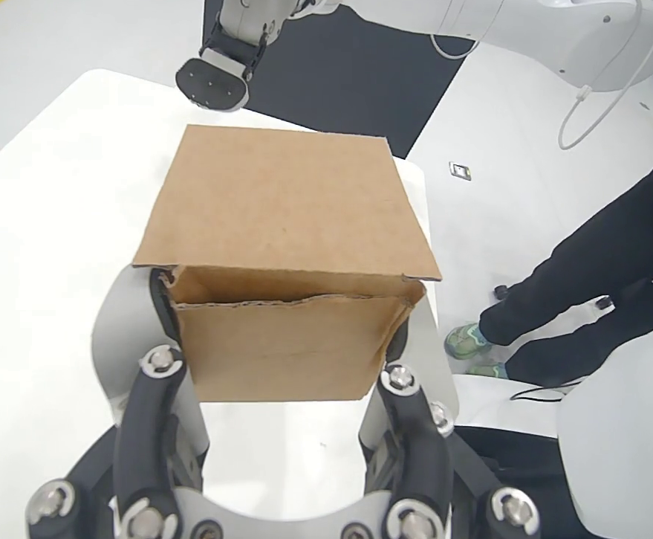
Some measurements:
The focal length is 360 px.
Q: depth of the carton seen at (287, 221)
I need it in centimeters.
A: 10.7
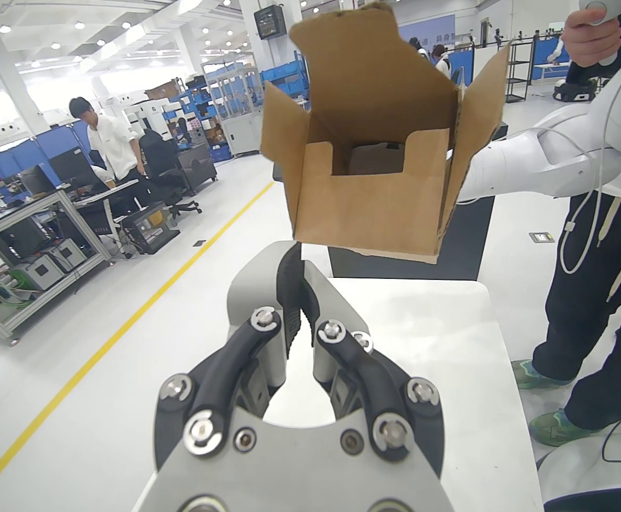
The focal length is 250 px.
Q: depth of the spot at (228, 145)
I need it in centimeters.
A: 561.8
